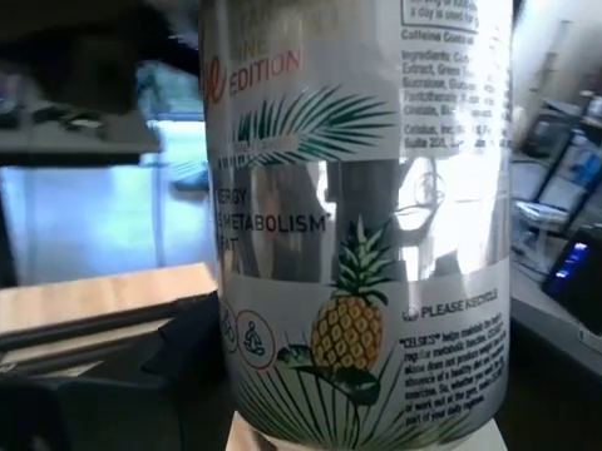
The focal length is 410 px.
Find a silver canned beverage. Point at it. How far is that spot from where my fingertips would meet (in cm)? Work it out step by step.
Where the fingertips would meet: at (365, 294), depth ≈ 10.9 cm
Silver canned beverage: at (356, 85), depth ≈ 5.9 cm
Ahead = object depth - fingertip depth = 5.9 - 10.9 = -5.0 cm
Right of the fingertips ≈ -0.6 cm
Down from the fingertips ≈ -3.9 cm
Straight-line distance = √(ahead² + right² + down²) = √((-5.0)² + (-0.6)² + (-3.9)²) = 6.4 cm
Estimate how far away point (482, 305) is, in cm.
6.9
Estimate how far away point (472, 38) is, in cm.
6.2
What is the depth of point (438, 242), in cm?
6.4
